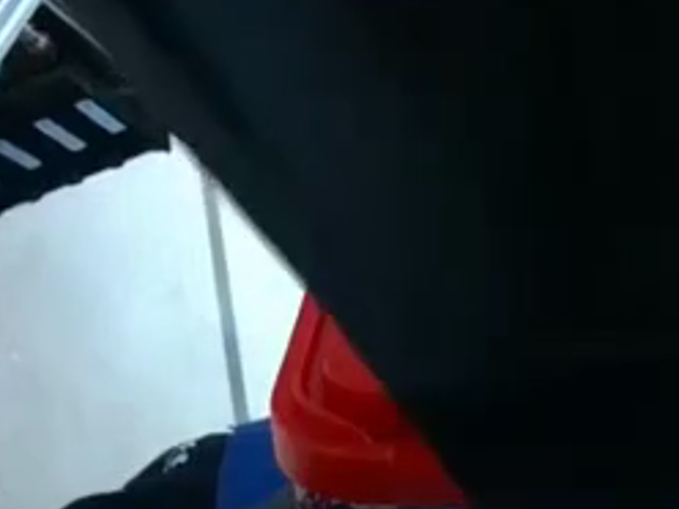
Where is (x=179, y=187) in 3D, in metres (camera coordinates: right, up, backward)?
(-0.426, 0.180, -2.653)

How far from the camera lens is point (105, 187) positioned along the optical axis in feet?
7.62

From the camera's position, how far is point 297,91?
1.84 inches

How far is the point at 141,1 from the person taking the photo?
4.5 centimetres

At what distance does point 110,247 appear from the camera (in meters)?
2.23

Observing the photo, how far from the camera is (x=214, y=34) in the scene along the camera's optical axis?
1.80 inches

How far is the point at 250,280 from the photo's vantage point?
2.84 m

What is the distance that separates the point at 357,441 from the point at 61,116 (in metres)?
0.77

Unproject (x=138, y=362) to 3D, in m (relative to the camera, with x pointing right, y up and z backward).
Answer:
(-0.443, -0.252, -2.149)

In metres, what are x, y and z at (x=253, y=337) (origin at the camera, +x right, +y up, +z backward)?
(-0.240, -0.250, -2.711)

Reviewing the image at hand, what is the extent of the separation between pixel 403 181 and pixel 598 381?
16 millimetres

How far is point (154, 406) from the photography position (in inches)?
84.05

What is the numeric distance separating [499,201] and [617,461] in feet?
0.06

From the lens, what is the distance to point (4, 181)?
0.85 meters

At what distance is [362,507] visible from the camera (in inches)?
2.68

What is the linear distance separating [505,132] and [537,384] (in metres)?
0.01
